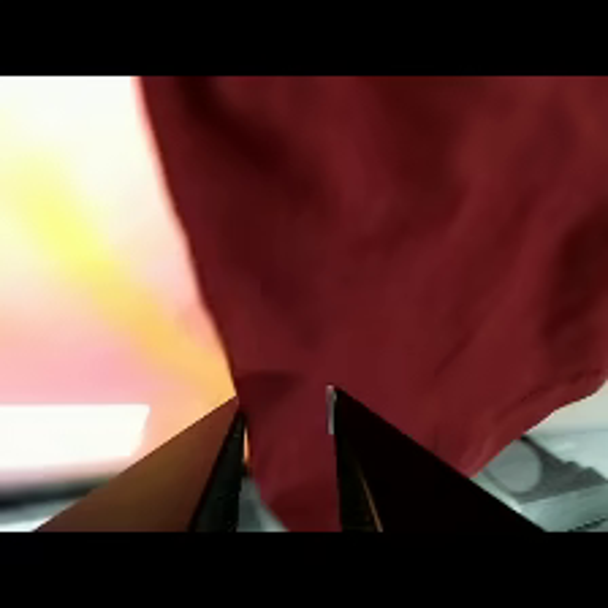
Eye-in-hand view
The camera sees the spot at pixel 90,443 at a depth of 6.4in.
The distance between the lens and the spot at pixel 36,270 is 5.1in.
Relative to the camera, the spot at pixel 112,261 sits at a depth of 5.4in.
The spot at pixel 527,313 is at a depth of 9.2in.
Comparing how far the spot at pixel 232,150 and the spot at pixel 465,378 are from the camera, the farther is the spot at pixel 465,378.
